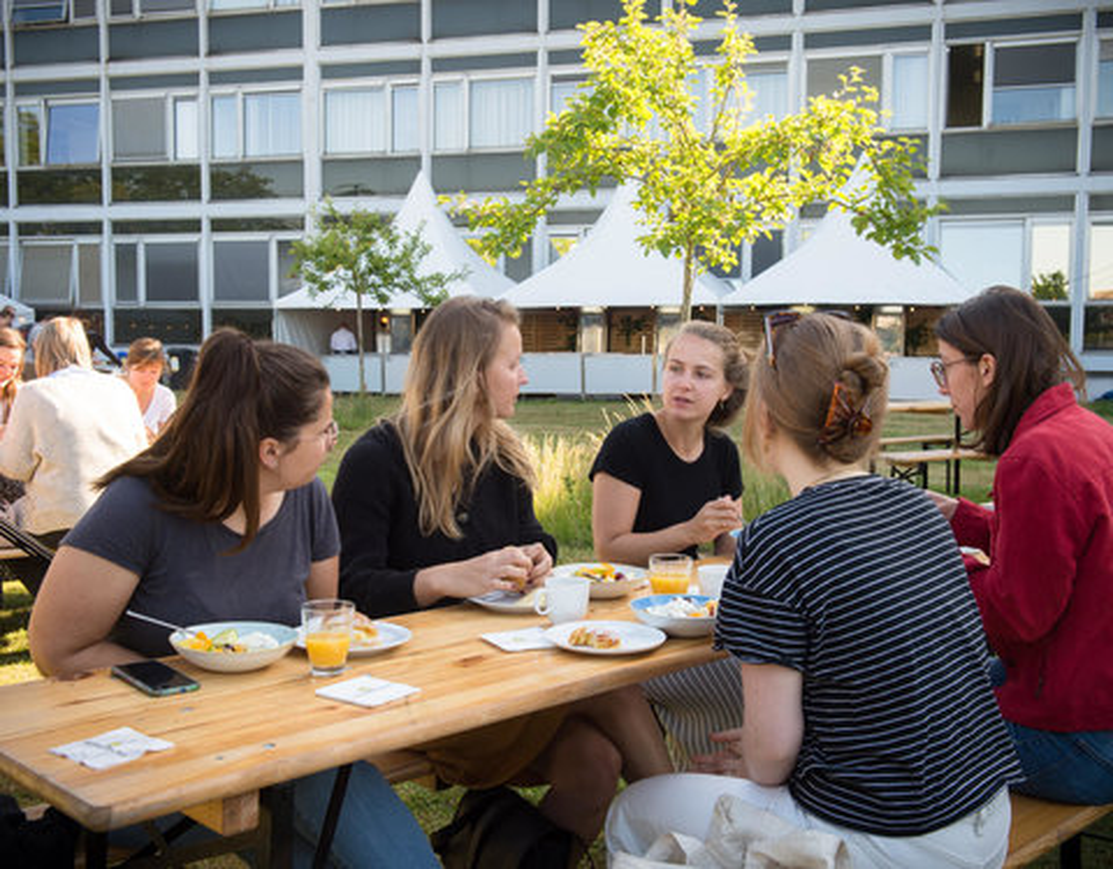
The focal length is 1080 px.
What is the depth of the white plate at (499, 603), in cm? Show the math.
Endpoints: (468, 602), (536, 599)
Actual size ≈ 18.8 cm
Size in pixels = √((536 − 468)² + (602 − 599)²) = 68 px
Depth = focal length × actual size / size in pixels = 1080 × 18.8 / 68 = 298.6 cm
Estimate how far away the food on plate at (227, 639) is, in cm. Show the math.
Endpoints: (177, 640), (276, 640)
Actual size ≈ 21.9 cm
Size in pixels = 276 − 177 = 99 px
Depth = focal length × actual size / size in pixels = 1080 × 21.9 / 99 = 238.9 cm
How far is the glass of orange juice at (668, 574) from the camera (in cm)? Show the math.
Endpoints: (648, 573), (692, 573)
Actual size ≈ 12.6 cm
Size in pixels = 692 − 648 = 44 px
Depth = focal length × actual size / size in pixels = 1080 × 12.6 / 44 = 309.3 cm
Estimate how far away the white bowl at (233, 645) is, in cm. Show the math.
Endpoints: (169, 642), (296, 642)
Actual size ≈ 27.0 cm
Size in pixels = 296 − 169 = 127 px
Depth = focal length × actual size / size in pixels = 1080 × 27.0 / 127 = 229.6 cm
